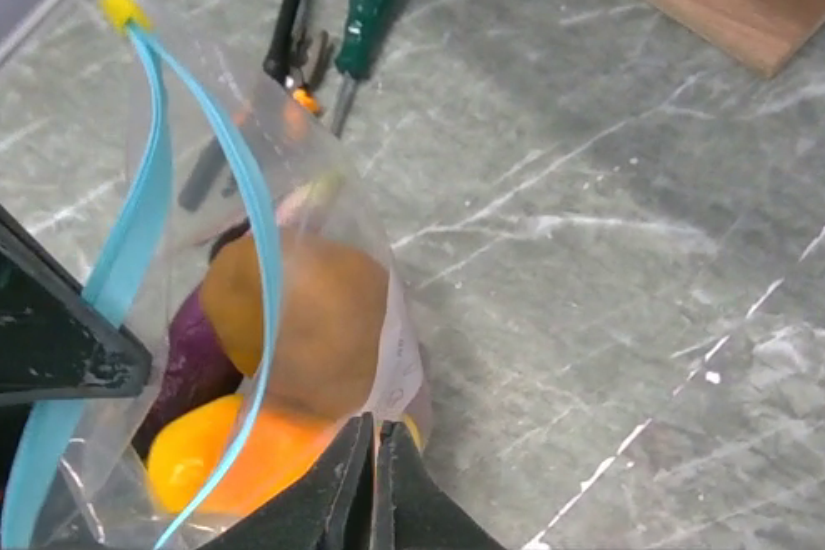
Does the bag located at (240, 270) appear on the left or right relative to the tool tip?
left
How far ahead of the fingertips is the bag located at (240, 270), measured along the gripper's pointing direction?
12.6 centimeters
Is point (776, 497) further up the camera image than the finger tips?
no
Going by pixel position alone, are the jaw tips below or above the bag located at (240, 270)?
below
